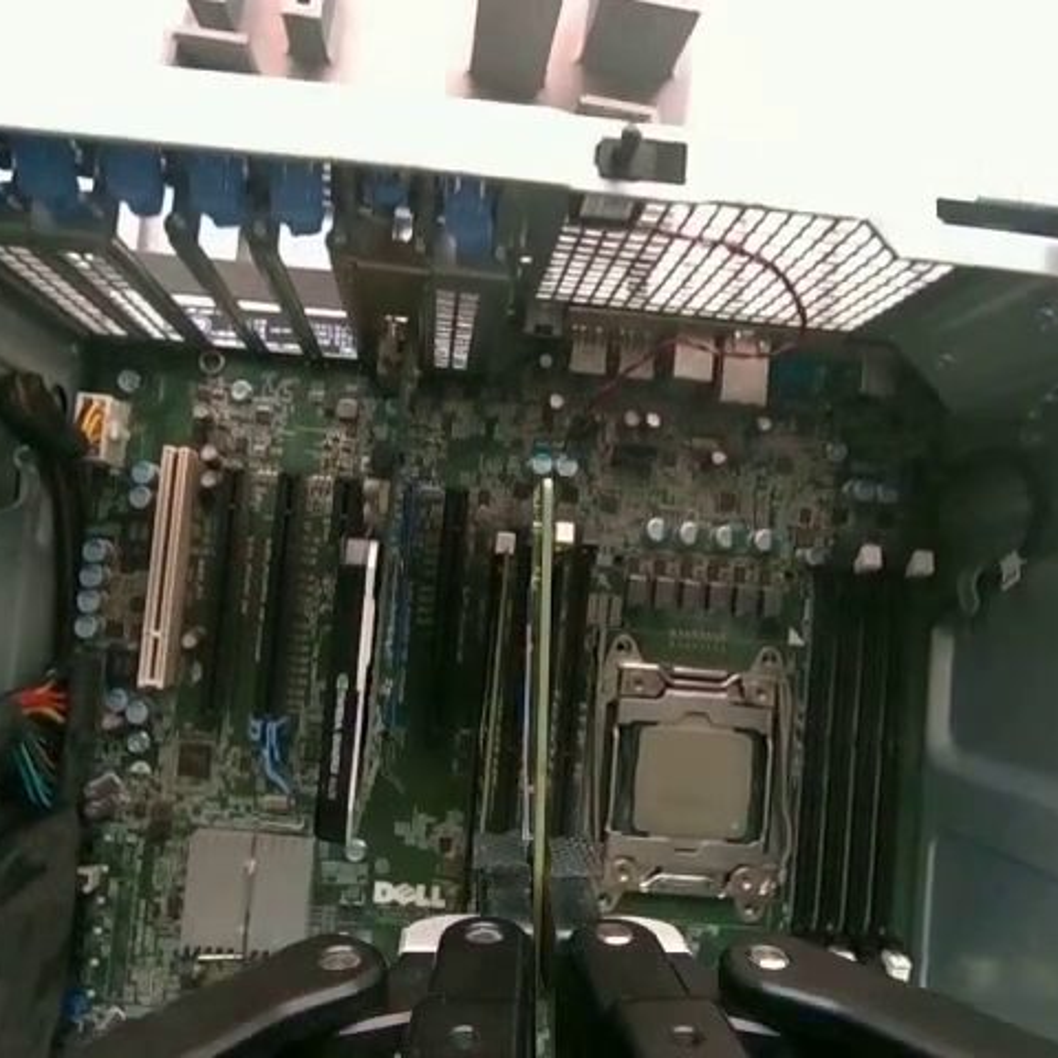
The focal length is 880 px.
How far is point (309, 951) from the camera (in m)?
0.11
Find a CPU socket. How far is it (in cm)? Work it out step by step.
Location: (697, 748)
Edges: (696, 671), (696, 895)
Apparent size = 895 - 671 = 224 px
Physical size ~ 8.3 cm
Distance from the camera = focal length * physical size / apparent size = 880 * 8.3 / 224 = 32.6 cm
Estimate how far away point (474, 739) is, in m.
0.32
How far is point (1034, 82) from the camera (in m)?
0.37
